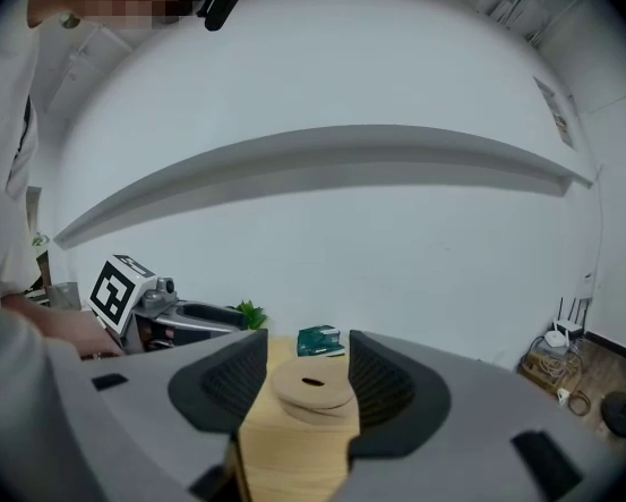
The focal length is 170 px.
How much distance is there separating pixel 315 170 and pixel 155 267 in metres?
0.987

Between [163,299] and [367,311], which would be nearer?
[163,299]

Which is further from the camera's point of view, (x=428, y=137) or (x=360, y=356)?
(x=428, y=137)

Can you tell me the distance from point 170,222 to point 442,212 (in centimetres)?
128.6

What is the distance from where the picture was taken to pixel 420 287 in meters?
0.653

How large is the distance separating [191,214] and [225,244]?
0.244 metres

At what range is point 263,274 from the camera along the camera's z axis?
2.261 ft

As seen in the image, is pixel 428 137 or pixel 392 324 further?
pixel 392 324

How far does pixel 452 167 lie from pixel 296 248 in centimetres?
79.2

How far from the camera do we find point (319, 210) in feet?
2.152

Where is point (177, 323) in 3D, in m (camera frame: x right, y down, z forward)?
(-0.141, 0.077, 0.141)

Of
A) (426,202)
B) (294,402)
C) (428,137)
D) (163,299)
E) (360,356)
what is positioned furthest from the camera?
(426,202)

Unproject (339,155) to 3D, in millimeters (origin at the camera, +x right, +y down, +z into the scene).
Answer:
(108, -384, 635)

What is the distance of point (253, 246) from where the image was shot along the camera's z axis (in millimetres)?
683

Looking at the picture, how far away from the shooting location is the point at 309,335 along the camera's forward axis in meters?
0.565

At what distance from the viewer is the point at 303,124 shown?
472mm

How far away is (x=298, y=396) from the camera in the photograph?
1.041 feet

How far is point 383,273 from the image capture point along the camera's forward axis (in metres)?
0.658

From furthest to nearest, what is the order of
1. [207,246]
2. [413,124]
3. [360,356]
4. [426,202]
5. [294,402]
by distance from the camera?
[207,246]
[426,202]
[413,124]
[294,402]
[360,356]

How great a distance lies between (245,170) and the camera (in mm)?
662

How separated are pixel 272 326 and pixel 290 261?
0.308 metres

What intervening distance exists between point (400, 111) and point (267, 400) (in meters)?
0.980

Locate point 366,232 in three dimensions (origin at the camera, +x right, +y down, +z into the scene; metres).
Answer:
(0.208, -0.070, 0.651)
